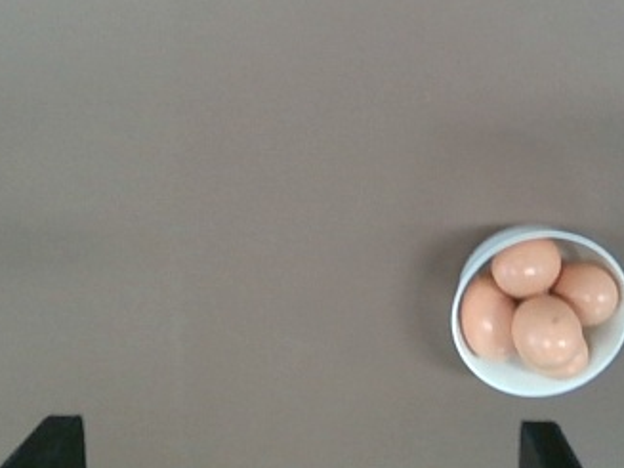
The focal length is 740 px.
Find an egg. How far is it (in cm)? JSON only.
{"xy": [525, 270], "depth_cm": 47.1}
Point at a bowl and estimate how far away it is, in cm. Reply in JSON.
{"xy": [512, 375], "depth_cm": 49.6}
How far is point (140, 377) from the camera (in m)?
0.540
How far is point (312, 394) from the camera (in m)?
0.546
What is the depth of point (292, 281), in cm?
52.1
